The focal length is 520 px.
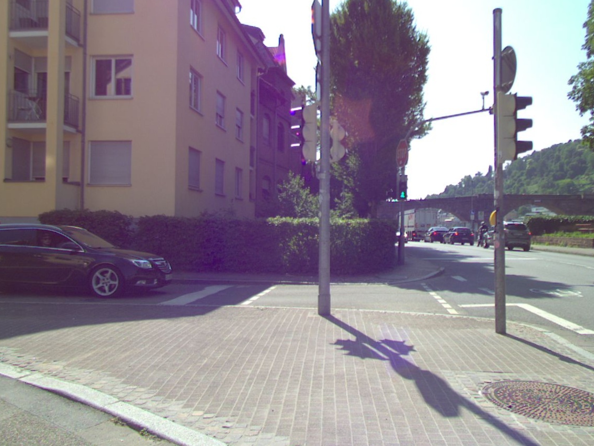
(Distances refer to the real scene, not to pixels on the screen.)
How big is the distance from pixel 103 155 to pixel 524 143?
14374 mm

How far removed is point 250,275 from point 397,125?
8.03 meters

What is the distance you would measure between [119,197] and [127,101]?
3.07 metres

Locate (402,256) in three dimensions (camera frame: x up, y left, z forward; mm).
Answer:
(-1043, -3409, 16888)

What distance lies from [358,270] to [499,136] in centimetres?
900

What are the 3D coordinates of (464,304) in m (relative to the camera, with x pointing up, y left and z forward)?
(-1.47, -3.15, 9.79)

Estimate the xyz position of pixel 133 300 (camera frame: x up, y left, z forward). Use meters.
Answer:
(-1.48, 3.19, 10.40)

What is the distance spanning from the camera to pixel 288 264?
1524 centimetres

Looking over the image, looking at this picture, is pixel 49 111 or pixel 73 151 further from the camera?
pixel 73 151

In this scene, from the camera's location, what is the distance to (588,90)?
30586mm

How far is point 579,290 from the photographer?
11703 millimetres

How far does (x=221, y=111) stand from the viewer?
22568 mm

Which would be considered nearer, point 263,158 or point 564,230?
point 263,158

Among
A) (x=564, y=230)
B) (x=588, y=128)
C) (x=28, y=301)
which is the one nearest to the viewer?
(x=28, y=301)

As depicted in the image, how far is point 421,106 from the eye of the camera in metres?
24.2

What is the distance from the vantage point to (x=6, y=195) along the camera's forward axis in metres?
16.4

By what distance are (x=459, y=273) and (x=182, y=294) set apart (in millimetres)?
8825

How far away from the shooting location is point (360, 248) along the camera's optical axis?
15134 mm

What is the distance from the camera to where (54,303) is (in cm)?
987

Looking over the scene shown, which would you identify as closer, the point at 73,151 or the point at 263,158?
the point at 73,151

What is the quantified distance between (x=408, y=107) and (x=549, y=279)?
7980mm

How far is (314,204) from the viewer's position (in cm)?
2209

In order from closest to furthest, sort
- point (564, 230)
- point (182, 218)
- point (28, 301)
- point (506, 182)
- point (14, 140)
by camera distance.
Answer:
point (506, 182)
point (28, 301)
point (182, 218)
point (14, 140)
point (564, 230)
